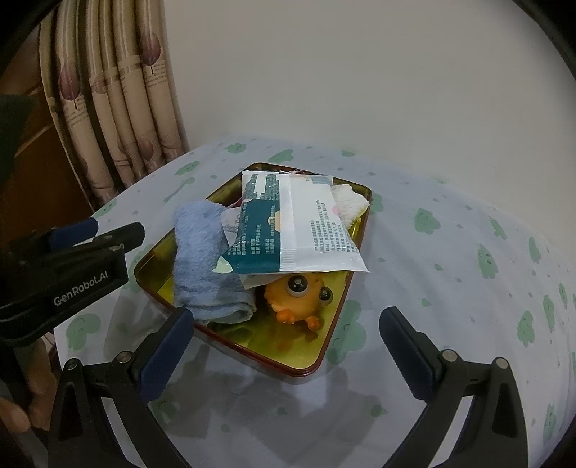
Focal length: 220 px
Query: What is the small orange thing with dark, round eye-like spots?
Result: A toy figure
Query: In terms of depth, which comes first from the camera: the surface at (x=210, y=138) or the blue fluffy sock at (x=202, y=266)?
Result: The blue fluffy sock at (x=202, y=266).
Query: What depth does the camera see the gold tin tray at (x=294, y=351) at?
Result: About 17.3 centimetres.
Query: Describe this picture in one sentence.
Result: A black gripper reaches over a pale, leaf-patterned surface toward a tray holding a green and white packet, a bunched blue-grey fabric item, an orange toy and some white material.
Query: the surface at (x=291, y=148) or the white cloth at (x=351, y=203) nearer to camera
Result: The white cloth at (x=351, y=203).
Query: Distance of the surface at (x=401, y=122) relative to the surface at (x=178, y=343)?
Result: About 46.9 centimetres.
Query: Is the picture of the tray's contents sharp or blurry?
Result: Sharp
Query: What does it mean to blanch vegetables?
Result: Boil briefly, then chill quickly
